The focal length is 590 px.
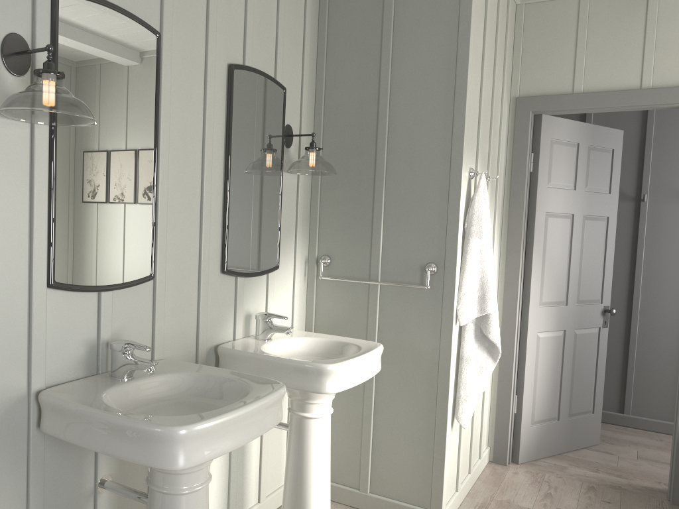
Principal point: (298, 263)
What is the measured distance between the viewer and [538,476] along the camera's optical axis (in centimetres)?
339

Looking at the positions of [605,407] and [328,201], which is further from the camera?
[605,407]

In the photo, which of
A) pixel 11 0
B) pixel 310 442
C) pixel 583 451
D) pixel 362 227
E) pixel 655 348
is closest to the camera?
pixel 11 0

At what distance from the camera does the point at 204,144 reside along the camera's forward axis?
2.21 meters

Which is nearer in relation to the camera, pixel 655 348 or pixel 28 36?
pixel 28 36

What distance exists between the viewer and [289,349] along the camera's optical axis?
2568 millimetres

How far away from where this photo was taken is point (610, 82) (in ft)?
10.5

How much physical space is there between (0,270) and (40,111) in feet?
1.42

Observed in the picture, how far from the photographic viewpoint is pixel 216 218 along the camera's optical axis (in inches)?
91.4

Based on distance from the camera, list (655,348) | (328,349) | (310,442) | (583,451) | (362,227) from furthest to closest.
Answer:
(655,348)
(583,451)
(362,227)
(328,349)
(310,442)

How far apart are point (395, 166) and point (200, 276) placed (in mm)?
1105

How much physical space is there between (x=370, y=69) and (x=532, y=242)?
1472 mm

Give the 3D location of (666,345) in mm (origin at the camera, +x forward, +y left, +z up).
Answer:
(4236, -2656, -593)

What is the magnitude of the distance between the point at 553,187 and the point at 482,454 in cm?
165

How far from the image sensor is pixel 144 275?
198 cm

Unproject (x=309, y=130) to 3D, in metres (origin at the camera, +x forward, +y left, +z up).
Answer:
(2.93, -0.06, 0.67)

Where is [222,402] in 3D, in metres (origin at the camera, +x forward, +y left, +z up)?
(1.84, 0.24, -0.44)

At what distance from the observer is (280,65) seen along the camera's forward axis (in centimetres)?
262

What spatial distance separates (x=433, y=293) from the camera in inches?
106

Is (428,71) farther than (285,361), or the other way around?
(428,71)

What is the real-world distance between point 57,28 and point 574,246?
319 centimetres

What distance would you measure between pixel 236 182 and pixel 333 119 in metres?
0.78

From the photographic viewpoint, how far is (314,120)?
2.96 m
